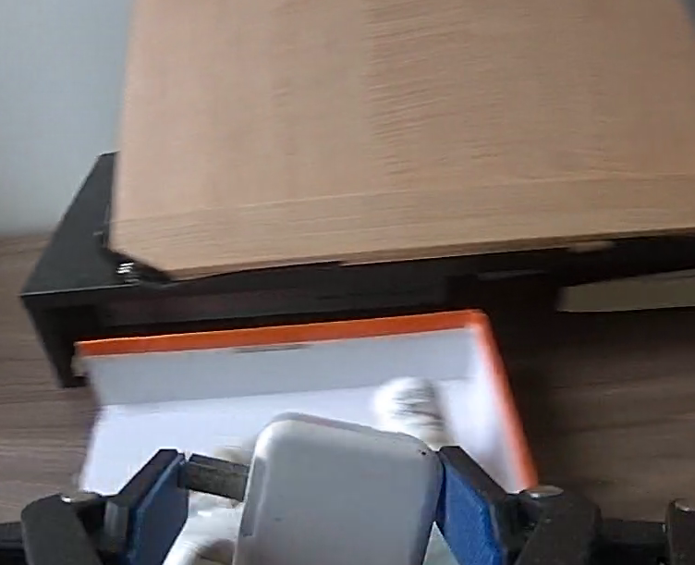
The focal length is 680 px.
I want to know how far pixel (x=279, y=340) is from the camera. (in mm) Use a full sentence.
The depth of pixel (x=279, y=340) is 374 millimeters.
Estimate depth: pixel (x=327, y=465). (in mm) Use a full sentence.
Looking through the camera, pixel (x=327, y=465) is about 125 millimeters away.
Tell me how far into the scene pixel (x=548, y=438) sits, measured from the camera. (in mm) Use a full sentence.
Seen from the camera, pixel (x=548, y=438) lies at a depth of 355 millimeters.
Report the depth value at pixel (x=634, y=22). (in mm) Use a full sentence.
As far as I can tell, pixel (x=634, y=22) is 412 millimeters from the camera.
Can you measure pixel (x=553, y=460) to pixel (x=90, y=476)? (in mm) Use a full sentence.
Pixel (x=553, y=460) and pixel (x=90, y=476) are 250 millimeters apart.
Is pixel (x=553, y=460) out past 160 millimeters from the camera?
Yes.
